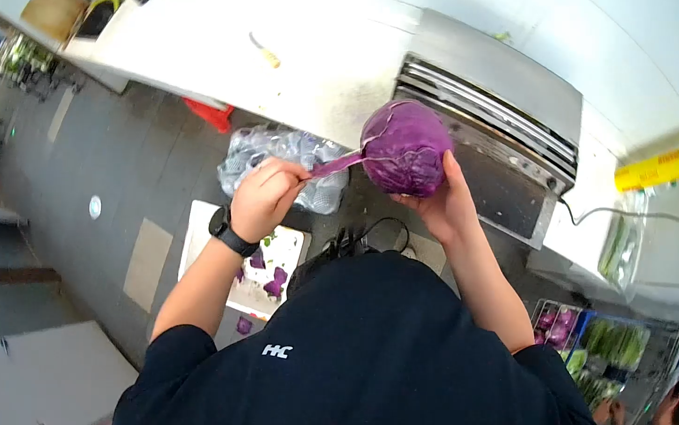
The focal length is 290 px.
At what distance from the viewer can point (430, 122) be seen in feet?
1.064

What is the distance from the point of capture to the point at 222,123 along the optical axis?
5.212ft

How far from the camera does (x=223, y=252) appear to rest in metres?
0.356

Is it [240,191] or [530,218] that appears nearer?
[240,191]

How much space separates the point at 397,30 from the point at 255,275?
4.326 feet

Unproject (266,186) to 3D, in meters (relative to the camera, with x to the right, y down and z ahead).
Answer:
(-0.086, -0.031, 0.331)

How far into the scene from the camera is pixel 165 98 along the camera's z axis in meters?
1.728

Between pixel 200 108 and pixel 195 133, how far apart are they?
171mm

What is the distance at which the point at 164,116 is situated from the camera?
171.4 centimetres

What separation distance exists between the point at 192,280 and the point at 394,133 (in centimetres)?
32.8

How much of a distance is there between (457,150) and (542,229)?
30.5cm

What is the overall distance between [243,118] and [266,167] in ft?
4.910

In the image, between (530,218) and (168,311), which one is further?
(530,218)

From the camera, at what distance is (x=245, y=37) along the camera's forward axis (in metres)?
0.784

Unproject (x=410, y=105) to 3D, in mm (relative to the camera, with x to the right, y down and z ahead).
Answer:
(89, -132, 331)

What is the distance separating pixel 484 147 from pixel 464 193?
319 mm

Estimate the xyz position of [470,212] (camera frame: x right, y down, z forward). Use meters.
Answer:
(0.177, 0.001, 0.356)

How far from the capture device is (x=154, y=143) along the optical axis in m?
1.685

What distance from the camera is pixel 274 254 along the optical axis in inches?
58.90

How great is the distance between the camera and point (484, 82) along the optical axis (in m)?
0.586
